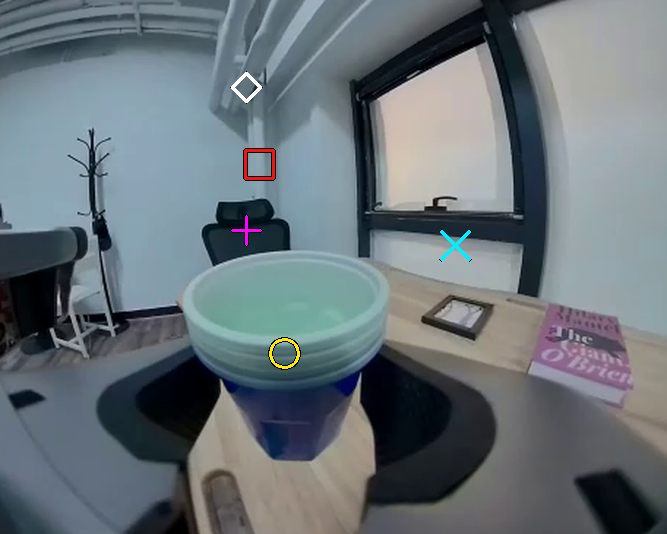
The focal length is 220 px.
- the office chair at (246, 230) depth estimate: 1124 millimetres.
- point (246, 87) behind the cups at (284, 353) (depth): 1126 millimetres.
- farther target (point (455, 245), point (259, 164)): Point (259, 164).
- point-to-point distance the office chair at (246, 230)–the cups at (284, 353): 1188 millimetres.
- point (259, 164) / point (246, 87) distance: 603 millimetres.
